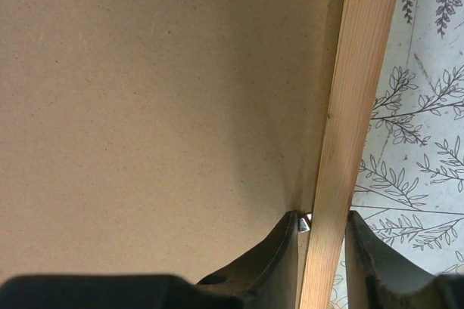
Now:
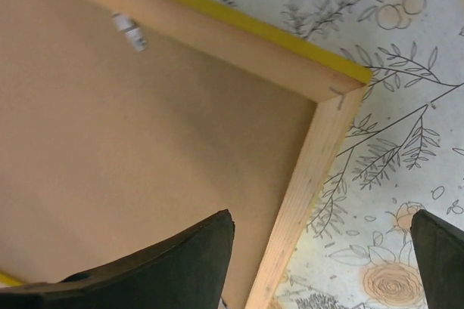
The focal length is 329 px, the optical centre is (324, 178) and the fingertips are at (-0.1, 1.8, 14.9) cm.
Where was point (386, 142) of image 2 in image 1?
[417, 220]
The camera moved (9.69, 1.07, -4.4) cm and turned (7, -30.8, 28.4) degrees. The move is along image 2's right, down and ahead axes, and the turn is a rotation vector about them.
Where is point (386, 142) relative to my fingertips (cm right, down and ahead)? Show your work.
In image 1: (417, 220)
Lens distortion: small
Without the rotation = (417, 220) rotated by (-7, 30.8, -28.4) degrees = (695, 159)
Parallax in x = 695 - 386 = 309 px
Pixels from centre = 695 - 324 = 371 px
Depth = (focal length * move right - pixels from centre * move ahead) / parallax = (329 * 9.69 - 371 * (-4.4)) / 309 = (3188.01 - (-1632.4)) / 309 = 4820.41 / 309 = 15.6 cm
Right of the camera = (x - centre x) * depth / focal length = (386 - 324) * 15.6 / 329 = 2.9 cm
Down from the camera = (y - centre y) * depth / focal length = (142 - 178) * 15.6 / 329 = -1.7 cm
Offset = (right, down, depth) - fingertips = (2.9, -1.7, 15.6) - (-0.1, 1.8, 14.9) = (3.0, -3.5, 0.7) cm
Would the fingertips close on that exact spot? no
